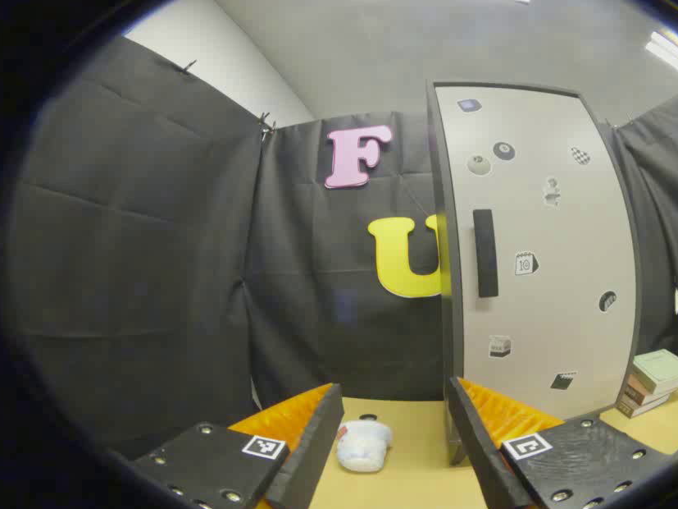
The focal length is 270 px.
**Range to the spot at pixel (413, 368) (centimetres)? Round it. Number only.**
89

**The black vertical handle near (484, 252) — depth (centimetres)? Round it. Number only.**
36

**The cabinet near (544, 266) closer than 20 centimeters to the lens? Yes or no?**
no

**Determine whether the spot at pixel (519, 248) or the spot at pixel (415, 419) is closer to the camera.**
spot at pixel (519, 248)

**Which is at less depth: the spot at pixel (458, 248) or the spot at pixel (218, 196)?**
spot at pixel (458, 248)

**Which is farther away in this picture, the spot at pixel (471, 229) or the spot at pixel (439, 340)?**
spot at pixel (439, 340)

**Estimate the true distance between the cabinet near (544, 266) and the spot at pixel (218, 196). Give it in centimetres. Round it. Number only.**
113

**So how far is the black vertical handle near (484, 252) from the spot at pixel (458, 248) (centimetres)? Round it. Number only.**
5

